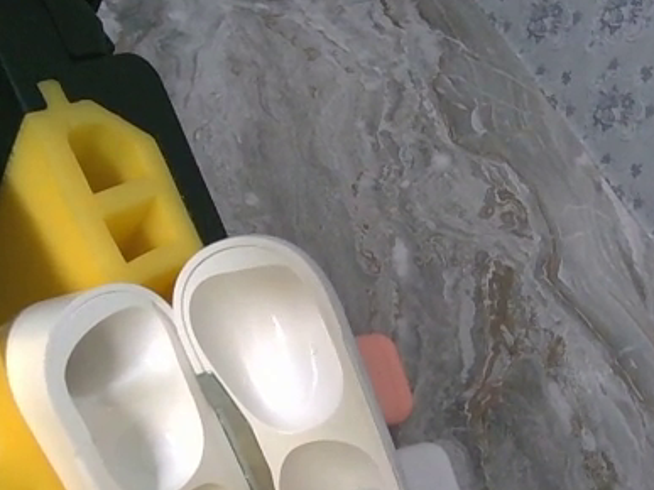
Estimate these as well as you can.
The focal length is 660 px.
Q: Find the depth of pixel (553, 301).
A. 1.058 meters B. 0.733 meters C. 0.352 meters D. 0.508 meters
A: D
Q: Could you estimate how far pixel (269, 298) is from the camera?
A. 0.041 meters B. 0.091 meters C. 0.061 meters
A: B
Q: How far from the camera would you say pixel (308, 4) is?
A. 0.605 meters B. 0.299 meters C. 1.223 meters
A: A
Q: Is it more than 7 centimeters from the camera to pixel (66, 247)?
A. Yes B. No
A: A
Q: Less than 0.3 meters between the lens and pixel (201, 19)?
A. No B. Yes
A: A
